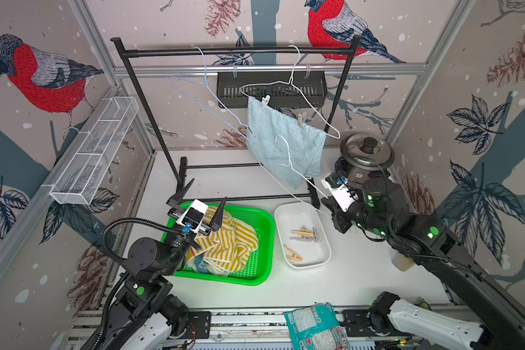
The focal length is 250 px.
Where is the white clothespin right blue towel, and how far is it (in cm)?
(301, 119), 76.3 cm
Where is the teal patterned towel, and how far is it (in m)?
(199, 259), 0.860 m
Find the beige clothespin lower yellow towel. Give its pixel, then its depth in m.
(294, 255), 0.877 m
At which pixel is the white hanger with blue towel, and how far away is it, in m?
(338, 136), 0.732 m
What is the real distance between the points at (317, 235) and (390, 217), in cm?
48.3
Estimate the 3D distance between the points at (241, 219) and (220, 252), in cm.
16.3
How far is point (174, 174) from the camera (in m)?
1.030
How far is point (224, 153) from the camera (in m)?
1.277
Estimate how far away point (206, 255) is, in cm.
81.0
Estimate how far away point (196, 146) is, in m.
1.285
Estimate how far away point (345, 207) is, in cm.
57.7
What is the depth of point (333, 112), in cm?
82.5
